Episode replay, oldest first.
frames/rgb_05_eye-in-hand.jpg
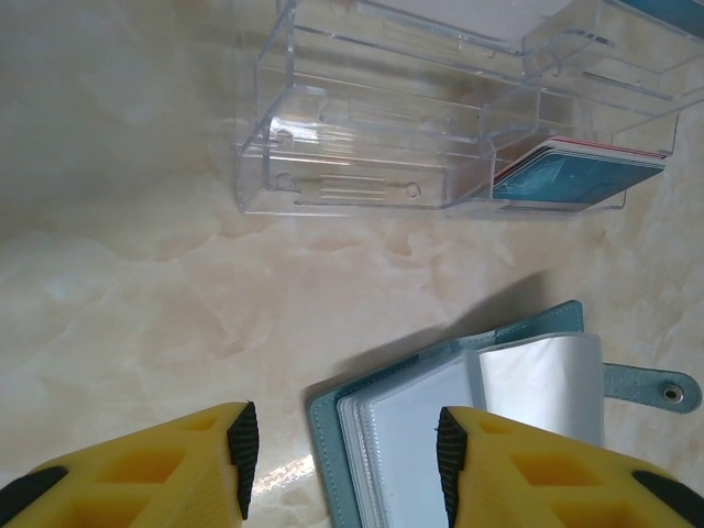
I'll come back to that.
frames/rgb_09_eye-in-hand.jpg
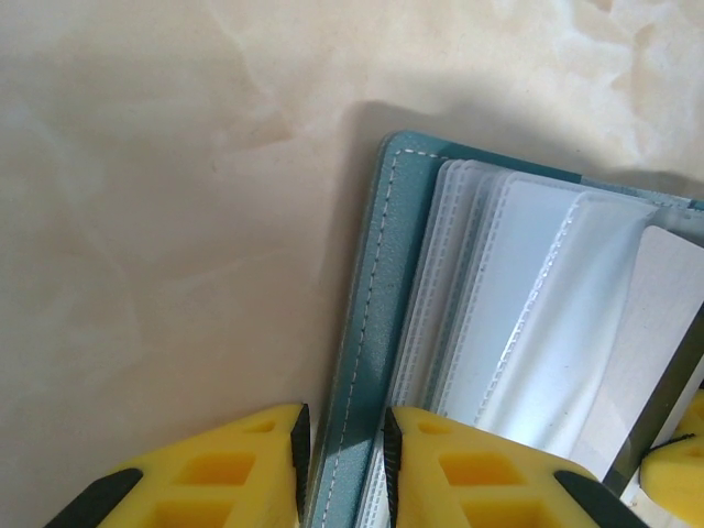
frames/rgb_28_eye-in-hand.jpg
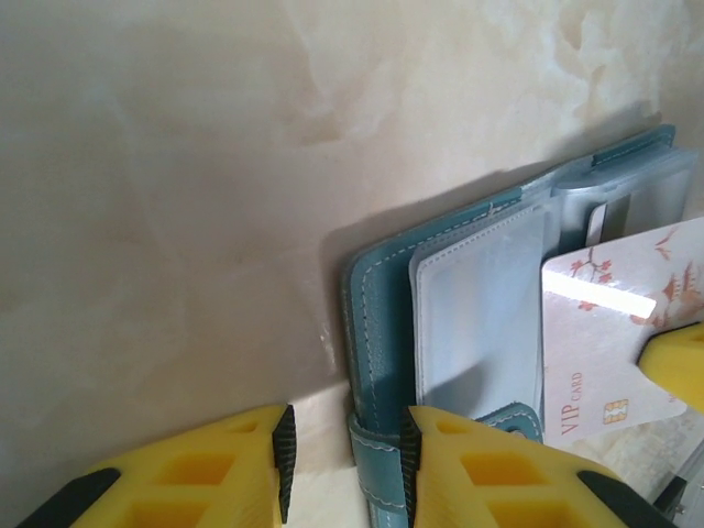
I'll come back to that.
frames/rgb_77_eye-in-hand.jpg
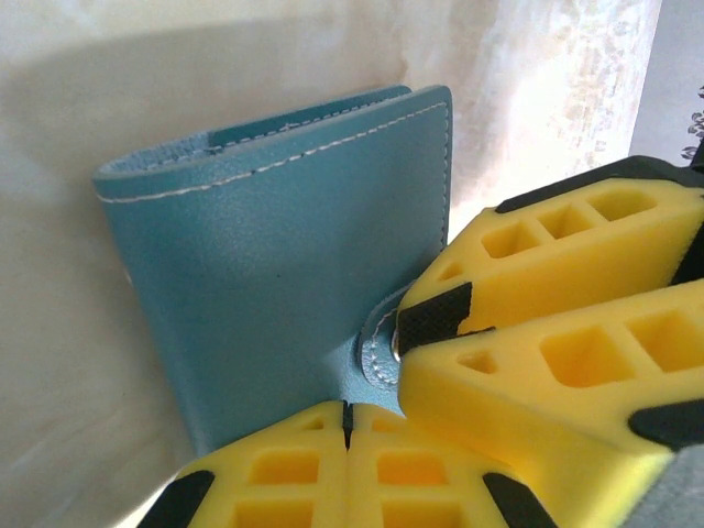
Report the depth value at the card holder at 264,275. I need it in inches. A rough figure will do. Around 3 inches.
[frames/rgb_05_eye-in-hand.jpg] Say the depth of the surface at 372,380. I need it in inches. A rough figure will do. Around 7 inches.
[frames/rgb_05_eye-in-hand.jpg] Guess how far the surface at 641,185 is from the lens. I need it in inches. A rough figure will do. Around 11 inches.
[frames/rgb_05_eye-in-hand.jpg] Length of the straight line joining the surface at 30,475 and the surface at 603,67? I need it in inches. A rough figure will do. Around 13 inches.
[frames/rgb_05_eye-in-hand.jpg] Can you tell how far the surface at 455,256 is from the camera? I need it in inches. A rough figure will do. Around 8 inches.
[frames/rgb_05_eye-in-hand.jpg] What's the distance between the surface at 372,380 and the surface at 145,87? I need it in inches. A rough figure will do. Around 6 inches.
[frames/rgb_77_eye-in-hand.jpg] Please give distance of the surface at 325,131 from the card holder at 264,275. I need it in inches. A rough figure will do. Around 1 inch.
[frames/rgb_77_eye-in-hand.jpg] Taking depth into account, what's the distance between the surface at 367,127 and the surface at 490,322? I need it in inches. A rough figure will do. Around 2 inches.
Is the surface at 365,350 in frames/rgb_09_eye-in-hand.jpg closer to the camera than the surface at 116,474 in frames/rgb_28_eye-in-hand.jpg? No.
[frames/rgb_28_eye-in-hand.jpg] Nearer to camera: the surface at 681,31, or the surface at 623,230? The surface at 623,230.
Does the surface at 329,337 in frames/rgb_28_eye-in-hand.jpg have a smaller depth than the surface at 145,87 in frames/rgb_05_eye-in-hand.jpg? Yes.
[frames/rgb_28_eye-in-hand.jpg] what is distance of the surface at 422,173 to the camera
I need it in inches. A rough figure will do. Around 4 inches.
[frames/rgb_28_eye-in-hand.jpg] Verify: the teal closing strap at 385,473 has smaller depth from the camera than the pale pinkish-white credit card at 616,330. Yes.
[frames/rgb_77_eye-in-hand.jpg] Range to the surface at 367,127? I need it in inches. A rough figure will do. Around 3 inches.
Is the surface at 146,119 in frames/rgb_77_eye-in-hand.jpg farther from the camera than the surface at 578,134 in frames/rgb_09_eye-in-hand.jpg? No.
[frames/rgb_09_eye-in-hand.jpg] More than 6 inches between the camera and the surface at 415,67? No.
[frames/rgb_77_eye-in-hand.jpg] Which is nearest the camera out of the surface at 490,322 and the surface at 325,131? The surface at 325,131.
